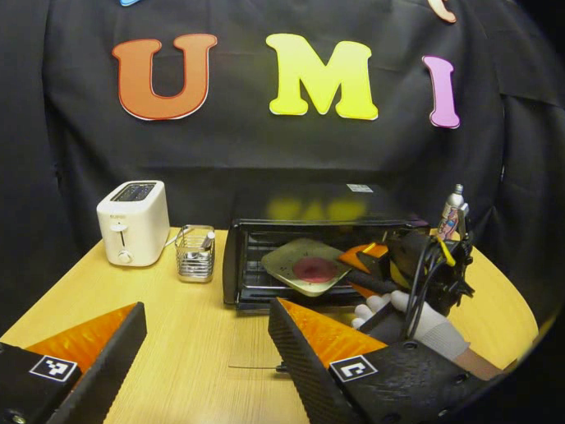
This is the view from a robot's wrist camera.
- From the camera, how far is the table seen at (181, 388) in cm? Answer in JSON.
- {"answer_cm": 25.4}
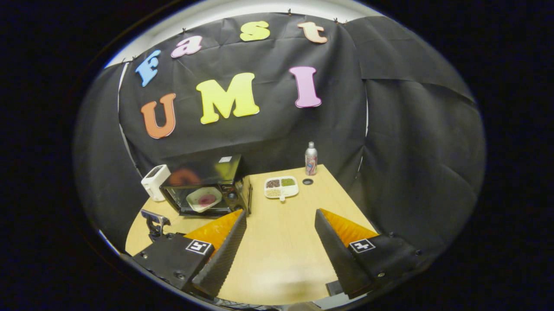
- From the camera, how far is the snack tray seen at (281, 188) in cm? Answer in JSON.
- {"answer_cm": 64.3}
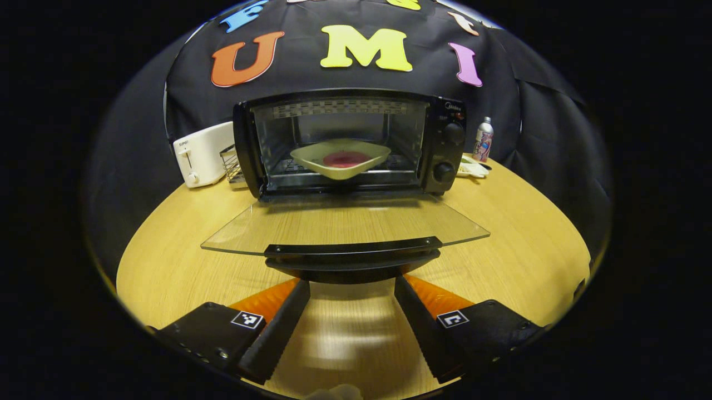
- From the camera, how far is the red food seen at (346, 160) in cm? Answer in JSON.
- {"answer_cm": 27.2}
